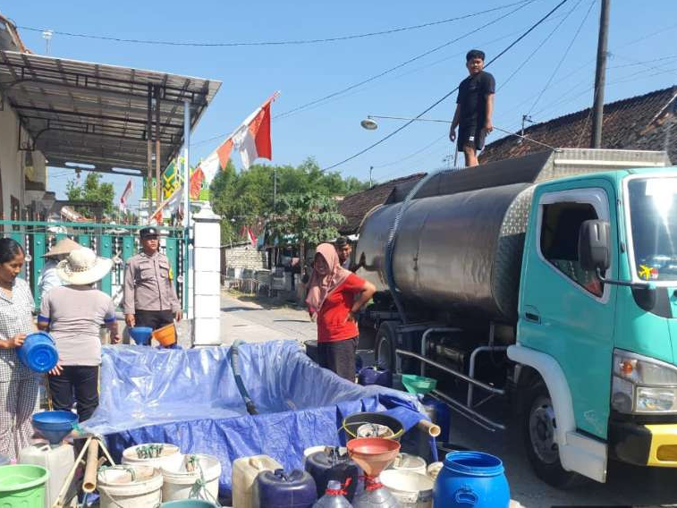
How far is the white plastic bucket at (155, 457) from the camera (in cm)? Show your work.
Edges: (122, 451), (181, 457)
True size ≈ 35.1 cm
Size in pixels = √((181 - 122)² + (457 - 451)²) = 59 px
Focal length ≈ 600 px
Depth = focal length × true size / size in pixels = 600 × 35.1 / 59 = 356.9 cm
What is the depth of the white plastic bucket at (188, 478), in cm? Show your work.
Edges: (163, 475), (221, 475)
True size ≈ 32.6 cm
Size in pixels = 221 - 163 = 58 px
Depth = focal length × true size / size in pixels = 600 × 32.6 / 58 = 337.2 cm
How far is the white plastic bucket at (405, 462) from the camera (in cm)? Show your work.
Edges: (389, 465), (426, 470)
True size ≈ 22.0 cm
Size in pixels = √((426 - 389)² + (470 - 465)²) = 37 px
Depth = focal length × true size / size in pixels = 600 × 22.0 / 37 = 356.8 cm
